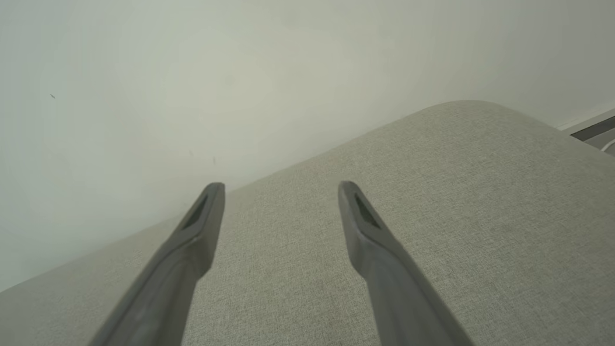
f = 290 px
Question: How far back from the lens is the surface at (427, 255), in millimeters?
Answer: From the viewpoint of this photo, the surface at (427, 255) is 242 millimeters away.

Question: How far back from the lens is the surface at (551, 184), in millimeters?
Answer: From the viewpoint of this photo, the surface at (551, 184) is 255 millimeters away.

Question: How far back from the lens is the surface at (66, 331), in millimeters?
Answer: From the viewpoint of this photo, the surface at (66, 331) is 316 millimeters away.

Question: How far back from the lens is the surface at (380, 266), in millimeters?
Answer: From the viewpoint of this photo, the surface at (380, 266) is 80 millimeters away.

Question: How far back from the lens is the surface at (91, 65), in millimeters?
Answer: From the viewpoint of this photo, the surface at (91, 65) is 431 millimeters away.

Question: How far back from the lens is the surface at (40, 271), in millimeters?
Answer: From the viewpoint of this photo, the surface at (40, 271) is 646 millimeters away.

